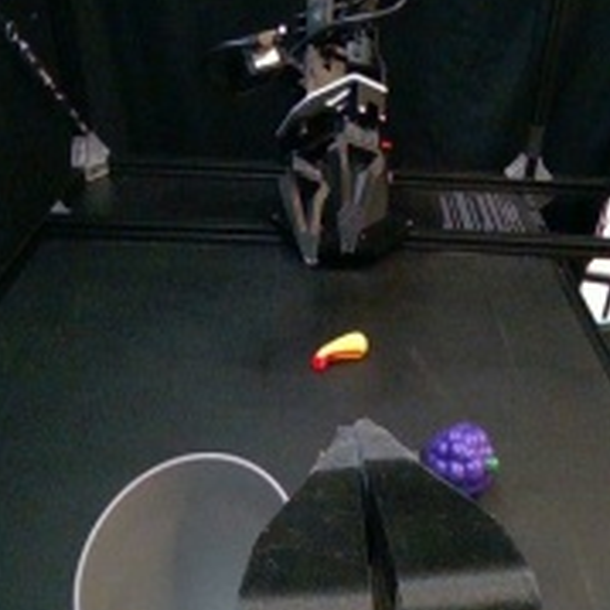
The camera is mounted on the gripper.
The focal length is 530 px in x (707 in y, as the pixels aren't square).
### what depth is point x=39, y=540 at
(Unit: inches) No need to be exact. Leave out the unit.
18

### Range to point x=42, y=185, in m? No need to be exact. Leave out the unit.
0.82

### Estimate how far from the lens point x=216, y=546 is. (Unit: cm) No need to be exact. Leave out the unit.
35

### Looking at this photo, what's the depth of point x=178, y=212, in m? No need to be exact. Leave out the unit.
0.84

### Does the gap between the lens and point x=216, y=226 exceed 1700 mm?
no

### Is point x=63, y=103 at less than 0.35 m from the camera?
no

